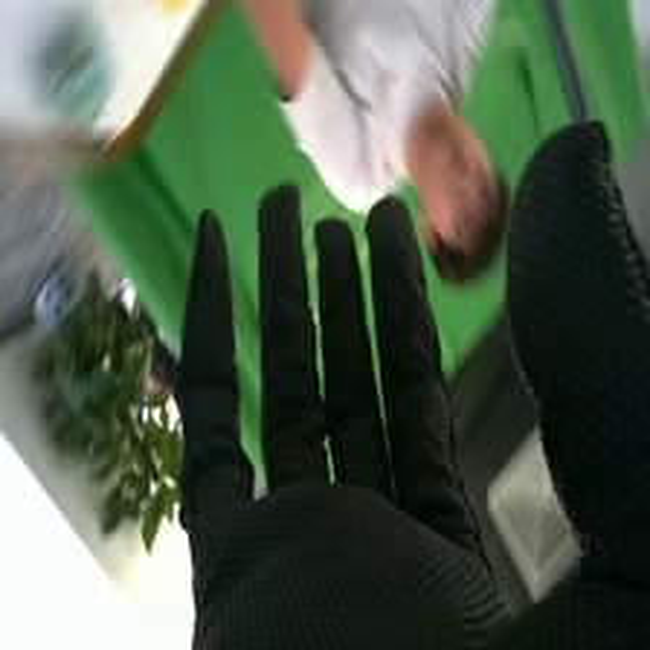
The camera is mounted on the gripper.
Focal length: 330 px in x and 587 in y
i need the depth for the point at 146,195
(in m) Roughly is fine. Answer: Depth: 1.1 m.
Can you tell how far the point at 248,53 is from the camera? (in m) Roughly is fine. Answer: Its depth is about 1.0 m.
Find the depth of the point at 30,465. (in m) Roughly is fine. Answer: About 2.1 m from the camera.
Find the depth of the point at 462,335. (in m) Roughly is fine. Answer: It's about 1.5 m away.
Identify whichever of the point at 134,42 and the point at 21,361 lies farther from the camera. Answer: The point at 21,361, by depth.
Work out how far the point at 143,622 is from the camera's viewpoint. (in m) Roughly is fine. Answer: Approximately 2.4 m.
I'd like to know the distance between the point at 21,361 and the point at 248,53. (in m) Roughly is fine. Answer: roughly 2.3 m
